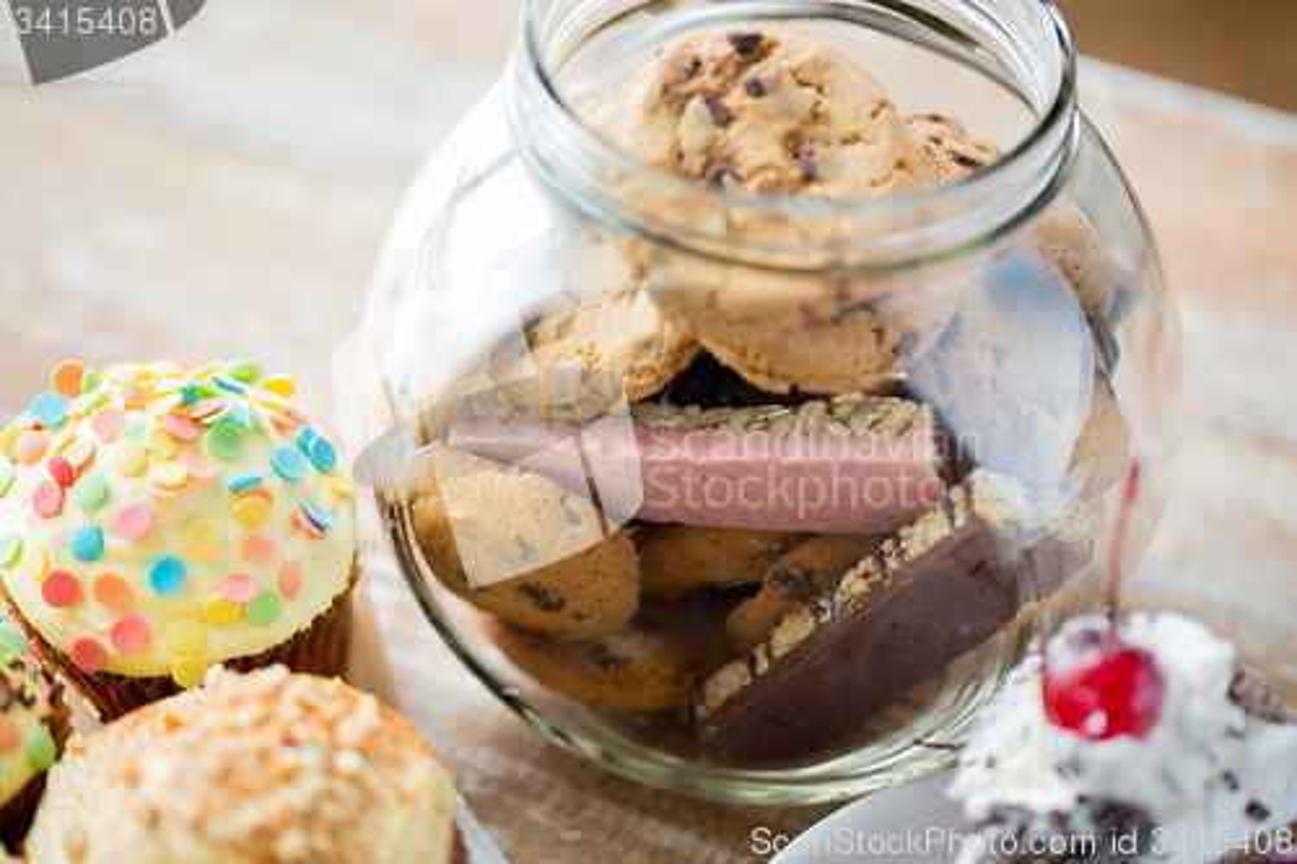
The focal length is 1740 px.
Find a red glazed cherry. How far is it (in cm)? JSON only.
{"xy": [1103, 686], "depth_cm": 29.1}
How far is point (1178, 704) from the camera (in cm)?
29.0
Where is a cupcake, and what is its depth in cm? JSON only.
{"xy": [250, 782], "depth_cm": 31.6}
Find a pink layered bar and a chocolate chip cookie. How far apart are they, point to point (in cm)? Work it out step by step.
Pink layered bar: pixel (735, 463), depth: about 33.8 cm
Chocolate chip cookie: pixel (763, 118), depth: about 33.2 cm
Offset across the image: about 6.6 cm
Depth offset = 33.8 - 33.2 = 0.6 cm
Total distance = sqrt(offset across the image^2 + depth offset^2) = sqrt(6.6^2 + 0.6^2) = 6.6 cm
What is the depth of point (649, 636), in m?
0.382
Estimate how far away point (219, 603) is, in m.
0.364
